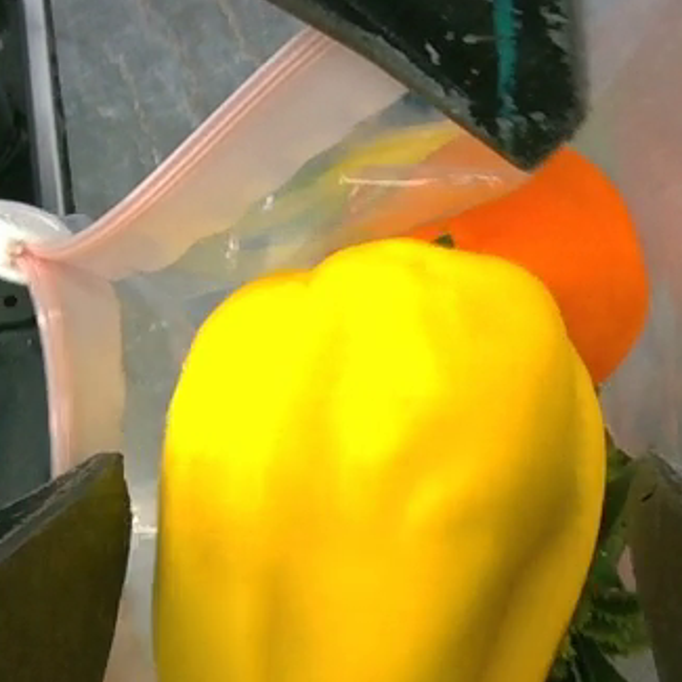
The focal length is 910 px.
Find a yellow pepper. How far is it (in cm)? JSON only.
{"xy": [382, 479], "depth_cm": 12.7}
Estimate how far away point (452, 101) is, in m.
0.121
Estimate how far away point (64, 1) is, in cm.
47.5
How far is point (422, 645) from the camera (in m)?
0.128
